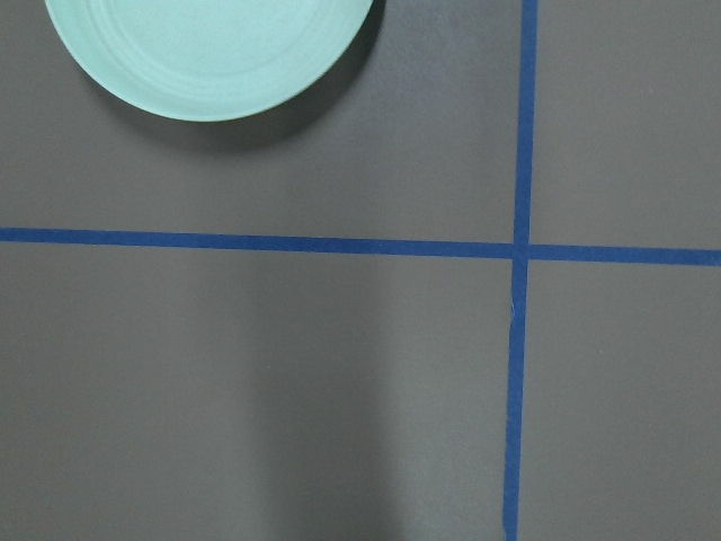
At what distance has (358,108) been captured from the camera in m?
0.351

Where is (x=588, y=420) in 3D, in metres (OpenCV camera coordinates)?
(0.151, 0.101, 0.345)

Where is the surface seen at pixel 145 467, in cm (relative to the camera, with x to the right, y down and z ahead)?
(-15.4, 14.2, 37.2)

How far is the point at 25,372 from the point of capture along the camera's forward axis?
378mm

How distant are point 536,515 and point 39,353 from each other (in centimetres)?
36.8

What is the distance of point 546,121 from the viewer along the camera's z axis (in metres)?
0.341

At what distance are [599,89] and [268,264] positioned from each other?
0.248 meters

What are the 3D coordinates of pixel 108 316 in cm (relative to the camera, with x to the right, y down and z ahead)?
(-18.0, 3.4, 37.1)

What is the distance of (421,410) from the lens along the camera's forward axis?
354 mm

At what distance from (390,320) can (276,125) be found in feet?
0.507

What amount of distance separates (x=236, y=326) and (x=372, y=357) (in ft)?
0.320

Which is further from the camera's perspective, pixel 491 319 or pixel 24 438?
pixel 24 438

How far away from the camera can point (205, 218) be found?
1.190ft

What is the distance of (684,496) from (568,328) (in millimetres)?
134

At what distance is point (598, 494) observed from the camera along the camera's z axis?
345 mm

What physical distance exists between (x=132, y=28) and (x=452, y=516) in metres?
0.399

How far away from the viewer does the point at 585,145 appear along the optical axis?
339 mm

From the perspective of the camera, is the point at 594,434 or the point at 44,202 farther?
the point at 44,202

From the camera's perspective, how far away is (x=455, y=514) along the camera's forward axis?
35.4cm

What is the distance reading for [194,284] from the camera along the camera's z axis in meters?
0.365

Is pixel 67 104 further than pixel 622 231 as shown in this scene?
Yes
